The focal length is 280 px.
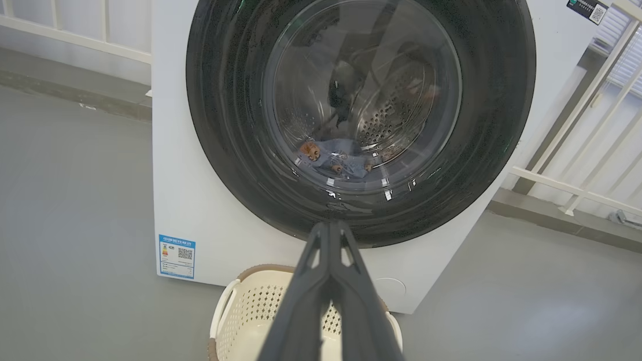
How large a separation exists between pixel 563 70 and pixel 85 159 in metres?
1.146

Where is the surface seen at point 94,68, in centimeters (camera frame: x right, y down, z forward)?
(-85.7, -42.4, 108.3)

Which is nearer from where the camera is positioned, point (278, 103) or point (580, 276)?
point (278, 103)

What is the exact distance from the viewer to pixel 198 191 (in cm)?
46.7

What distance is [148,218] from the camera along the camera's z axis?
0.718 metres

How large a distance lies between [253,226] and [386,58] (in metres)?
0.349

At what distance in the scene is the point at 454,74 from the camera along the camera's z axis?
1.241ft

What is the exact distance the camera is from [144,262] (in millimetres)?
608

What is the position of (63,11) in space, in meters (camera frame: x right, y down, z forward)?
(-0.853, -0.560, 0.925)

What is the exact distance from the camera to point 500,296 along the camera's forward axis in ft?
2.614

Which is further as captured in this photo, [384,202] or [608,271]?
[608,271]

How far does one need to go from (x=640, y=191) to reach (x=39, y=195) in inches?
84.07

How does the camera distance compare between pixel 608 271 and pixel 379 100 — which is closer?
pixel 379 100

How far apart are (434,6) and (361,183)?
0.280m

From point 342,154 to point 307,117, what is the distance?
96 millimetres

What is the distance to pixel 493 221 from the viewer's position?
120.5 centimetres

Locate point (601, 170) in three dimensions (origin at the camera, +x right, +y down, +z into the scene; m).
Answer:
(1.166, -0.042, 1.071)

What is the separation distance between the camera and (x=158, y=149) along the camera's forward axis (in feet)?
1.414

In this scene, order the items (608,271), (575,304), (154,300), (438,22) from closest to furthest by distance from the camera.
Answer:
(438,22)
(154,300)
(575,304)
(608,271)

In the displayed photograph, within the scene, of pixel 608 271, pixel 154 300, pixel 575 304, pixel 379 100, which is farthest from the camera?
pixel 608 271

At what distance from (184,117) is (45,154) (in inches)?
28.73

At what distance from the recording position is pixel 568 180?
114.3cm

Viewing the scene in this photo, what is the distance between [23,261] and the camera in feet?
1.766
